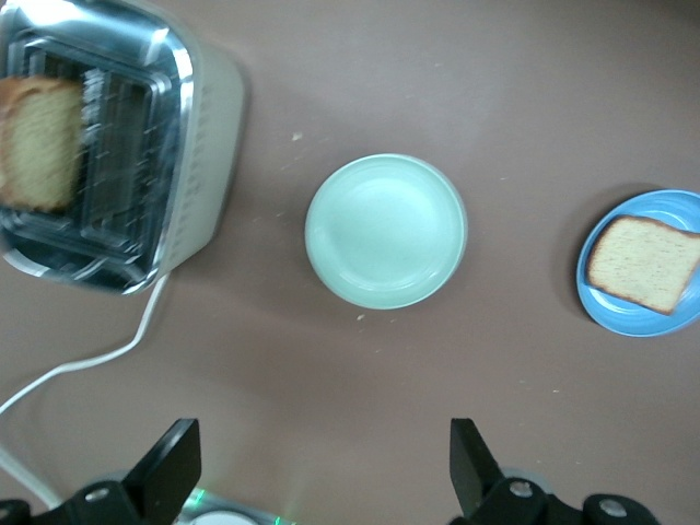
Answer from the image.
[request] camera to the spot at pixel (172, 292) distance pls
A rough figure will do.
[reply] Approx. 58 cm
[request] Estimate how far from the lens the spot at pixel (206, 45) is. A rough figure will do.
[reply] Approx. 40 cm
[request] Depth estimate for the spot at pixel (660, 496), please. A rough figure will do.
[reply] Approx. 68 cm
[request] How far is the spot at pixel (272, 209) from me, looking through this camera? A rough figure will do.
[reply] Approx. 55 cm
